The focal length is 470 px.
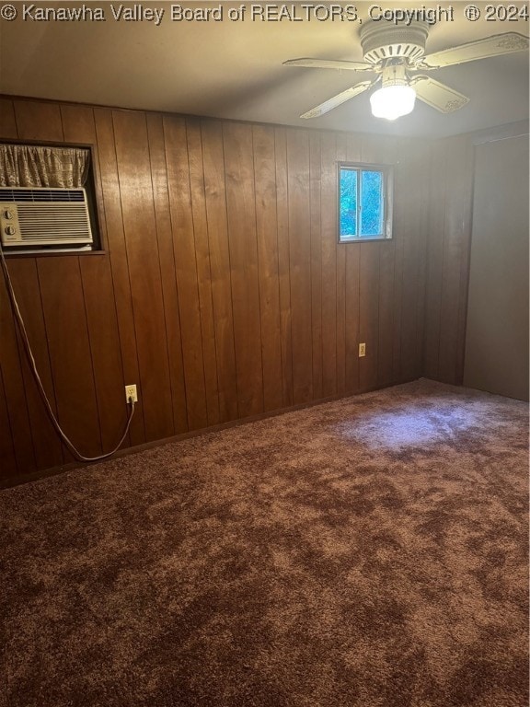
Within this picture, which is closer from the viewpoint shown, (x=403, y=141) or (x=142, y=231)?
(x=142, y=231)

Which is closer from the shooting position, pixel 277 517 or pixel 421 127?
pixel 277 517

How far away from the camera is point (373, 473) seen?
9.02ft

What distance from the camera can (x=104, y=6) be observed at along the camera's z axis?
159 cm

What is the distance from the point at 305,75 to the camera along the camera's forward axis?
2.28 metres

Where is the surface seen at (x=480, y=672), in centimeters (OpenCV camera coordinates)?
(68, 100, 148)

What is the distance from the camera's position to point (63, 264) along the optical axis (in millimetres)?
2752

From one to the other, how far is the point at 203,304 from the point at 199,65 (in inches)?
59.0

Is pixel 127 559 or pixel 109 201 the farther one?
pixel 109 201

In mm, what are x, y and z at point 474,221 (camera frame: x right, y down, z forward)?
(1766, -1114, 3977)

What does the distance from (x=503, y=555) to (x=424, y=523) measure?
0.36 metres

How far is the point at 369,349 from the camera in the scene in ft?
13.8

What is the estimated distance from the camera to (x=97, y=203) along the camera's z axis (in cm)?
279

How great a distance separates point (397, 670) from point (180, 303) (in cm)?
237

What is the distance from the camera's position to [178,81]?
233cm

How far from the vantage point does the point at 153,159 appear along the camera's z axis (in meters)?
2.93

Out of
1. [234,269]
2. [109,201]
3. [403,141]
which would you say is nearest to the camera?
[109,201]

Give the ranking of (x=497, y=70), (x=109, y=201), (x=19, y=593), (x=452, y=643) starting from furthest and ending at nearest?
(x=109, y=201) → (x=497, y=70) → (x=19, y=593) → (x=452, y=643)

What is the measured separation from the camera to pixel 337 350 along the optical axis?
158 inches

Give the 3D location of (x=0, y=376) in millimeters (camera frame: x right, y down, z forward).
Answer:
(-1488, 132, 2652)

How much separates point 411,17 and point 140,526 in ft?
8.06

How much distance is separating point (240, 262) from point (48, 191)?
1.30m

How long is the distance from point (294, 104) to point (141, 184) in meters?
1.05
